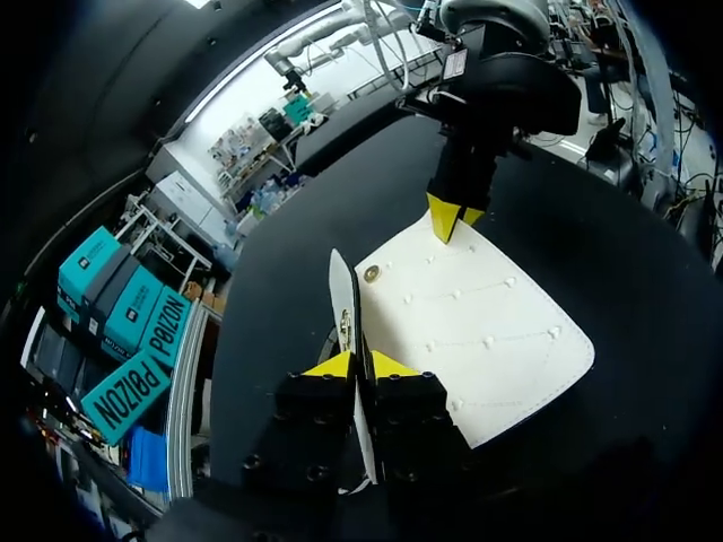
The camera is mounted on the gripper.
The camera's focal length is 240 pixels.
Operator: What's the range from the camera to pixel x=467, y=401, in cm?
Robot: 11.1 cm
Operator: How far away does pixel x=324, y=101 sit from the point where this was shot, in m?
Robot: 3.644 m
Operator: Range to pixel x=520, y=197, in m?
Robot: 0.225 m
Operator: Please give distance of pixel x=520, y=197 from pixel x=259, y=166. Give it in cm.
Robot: 491.4 cm
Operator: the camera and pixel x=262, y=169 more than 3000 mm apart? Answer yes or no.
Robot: yes
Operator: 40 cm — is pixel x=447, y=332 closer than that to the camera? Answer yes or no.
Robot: yes
